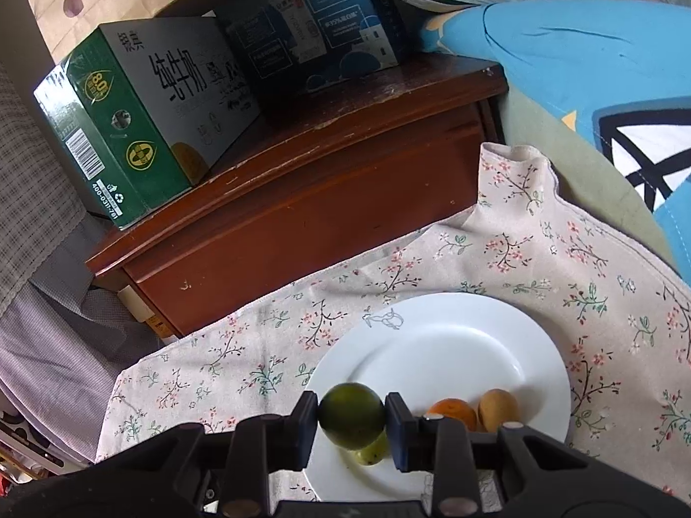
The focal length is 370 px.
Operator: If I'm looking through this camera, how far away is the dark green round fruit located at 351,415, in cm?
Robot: Roughly 13 cm
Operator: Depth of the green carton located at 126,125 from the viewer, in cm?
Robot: Roughly 26 cm
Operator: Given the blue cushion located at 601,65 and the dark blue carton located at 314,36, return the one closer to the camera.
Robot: The blue cushion
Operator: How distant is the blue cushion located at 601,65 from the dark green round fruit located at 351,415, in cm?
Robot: Roughly 23 cm
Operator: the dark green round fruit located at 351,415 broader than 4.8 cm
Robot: No
